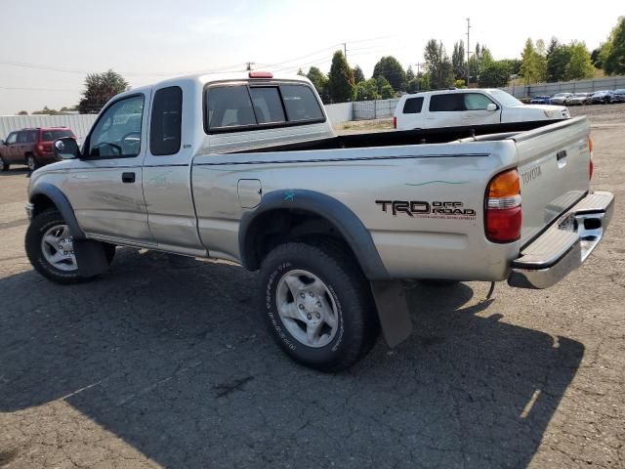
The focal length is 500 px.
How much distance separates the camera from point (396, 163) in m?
2.74

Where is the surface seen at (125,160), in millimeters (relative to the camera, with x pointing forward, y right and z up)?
(4512, -1692, 667)

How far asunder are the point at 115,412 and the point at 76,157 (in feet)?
9.76

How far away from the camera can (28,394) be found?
3.37 m

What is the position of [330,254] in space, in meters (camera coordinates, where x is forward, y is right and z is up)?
(3.15, 0.11, -0.13)

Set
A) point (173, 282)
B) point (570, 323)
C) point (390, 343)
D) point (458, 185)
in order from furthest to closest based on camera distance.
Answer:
point (173, 282), point (570, 323), point (390, 343), point (458, 185)

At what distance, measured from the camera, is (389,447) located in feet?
8.51

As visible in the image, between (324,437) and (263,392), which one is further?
(263,392)

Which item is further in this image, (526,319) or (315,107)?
(315,107)

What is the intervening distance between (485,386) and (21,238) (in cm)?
766

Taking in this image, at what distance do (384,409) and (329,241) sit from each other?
1.08m

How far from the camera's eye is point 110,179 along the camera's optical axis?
4.65m

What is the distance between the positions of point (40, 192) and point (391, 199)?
433 cm

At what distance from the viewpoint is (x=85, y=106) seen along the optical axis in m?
62.0

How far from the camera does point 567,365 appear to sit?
10.5 ft

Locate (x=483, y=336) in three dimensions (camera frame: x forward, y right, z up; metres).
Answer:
(3.71, 1.28, -0.76)

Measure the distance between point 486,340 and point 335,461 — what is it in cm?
167

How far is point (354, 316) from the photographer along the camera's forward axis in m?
3.08

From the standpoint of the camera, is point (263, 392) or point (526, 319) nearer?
point (263, 392)

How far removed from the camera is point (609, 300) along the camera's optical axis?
4.13 metres

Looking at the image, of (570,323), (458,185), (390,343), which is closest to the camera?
(458,185)

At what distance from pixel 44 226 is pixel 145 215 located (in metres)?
1.87

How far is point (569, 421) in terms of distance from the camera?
267 centimetres
